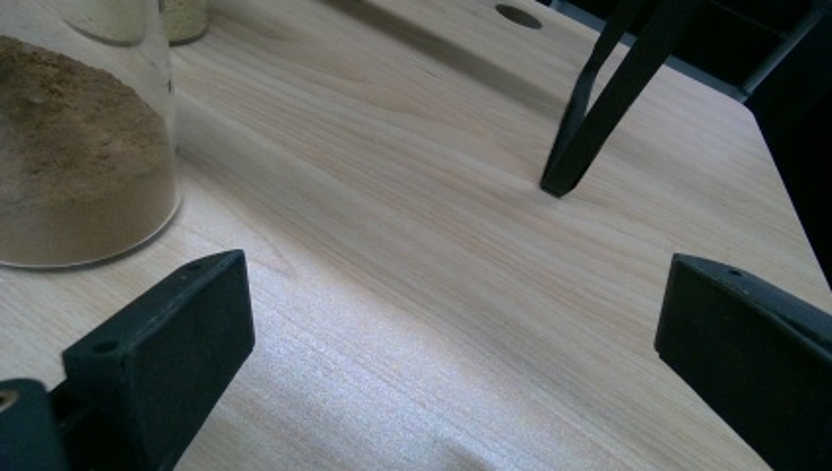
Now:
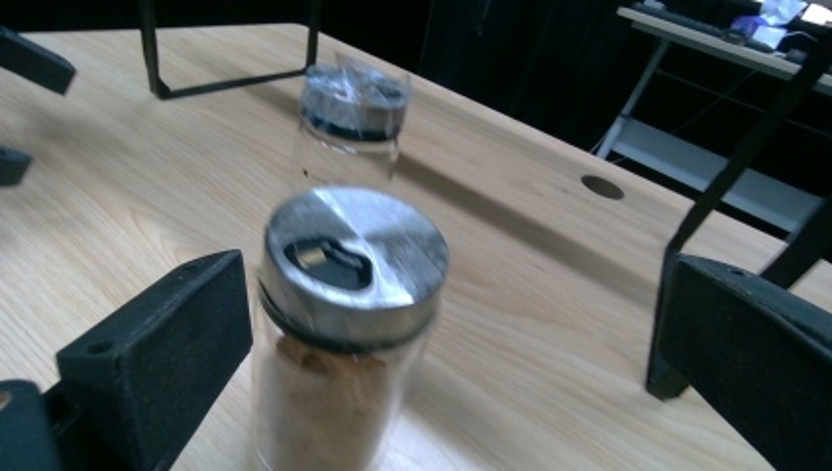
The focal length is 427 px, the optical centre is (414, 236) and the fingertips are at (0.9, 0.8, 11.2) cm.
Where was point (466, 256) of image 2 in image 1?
[336, 52]
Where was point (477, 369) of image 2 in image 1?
[329, 156]
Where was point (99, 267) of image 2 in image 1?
out of view
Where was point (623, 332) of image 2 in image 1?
[521, 137]
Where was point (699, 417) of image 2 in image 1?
[596, 213]
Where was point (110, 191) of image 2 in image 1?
out of view
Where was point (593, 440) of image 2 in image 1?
[469, 229]
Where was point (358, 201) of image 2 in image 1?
out of view
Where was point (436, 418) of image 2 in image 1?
[258, 201]
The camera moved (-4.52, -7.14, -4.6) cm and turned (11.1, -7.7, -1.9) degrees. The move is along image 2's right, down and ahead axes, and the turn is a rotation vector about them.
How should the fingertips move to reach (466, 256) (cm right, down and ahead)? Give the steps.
In image 1: (336, 52)
Lens distortion: small
Without the rotation = (336, 52) rotated by (-11.1, 7.7, 1.9) degrees = (402, 144)
Parallax in y = 144 - 256 = -112 px
Pixels from centre = 144 - 236 = -92 px
Depth = (focal length · move down - pixels from centre · move ahead) / parallax = (427 · (-7.14) - (-92) · (-4.6)) / (-112) = (-3048.78 - 423.2) / (-112) = -3471.98 / (-112) = 31.0 cm
Right of the camera = (x - centre x) · depth / focal length = (466 - 414) · 31.0 / 427 = 3.8 cm
Down from the camera = (y - centre y) · depth / focal length = (256 - 236) · 31.0 / 427 = 1.5 cm
Offset = (right, down, depth) - fingertips = (3.8, 1.5, 31.0) - (0.9, 0.8, 11.2) = (2.9, 0.7, 19.8) cm
If I closed now, would that point be between the fingertips? no
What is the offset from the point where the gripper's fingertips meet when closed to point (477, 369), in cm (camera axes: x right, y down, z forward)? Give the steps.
In image 1: (329, 156)
Lens distortion: small
Without the rotation = (329, 156) rotated by (-11.1, 7.7, 1.9) degrees = (390, 239)
Parallax in y = 239 - 369 = -130 px
Pixels from centre = 239 - 236 = 3 px
Depth = (focal length · move down - pixels from centre · move ahead) / parallax = (427 · (-7.14) - 3 · (-4.6)) / (-130) = (-3048.78 - (-13.8)) / (-130) = -3034.98 / (-130) = 23.3 cm
Right of the camera = (x - centre x) · depth / focal length = (477 - 414) · 23.3 / 427 = 3.4 cm
Down from the camera = (y - centre y) · depth / focal length = (369 - 236) · 23.3 / 427 = 7.3 cm
Offset = (right, down, depth) - fingertips = (3.4, 7.3, 23.3) - (0.9, 0.8, 11.2) = (2.5, 6.5, 12.1) cm
If I closed now, would that point be between the fingertips? no
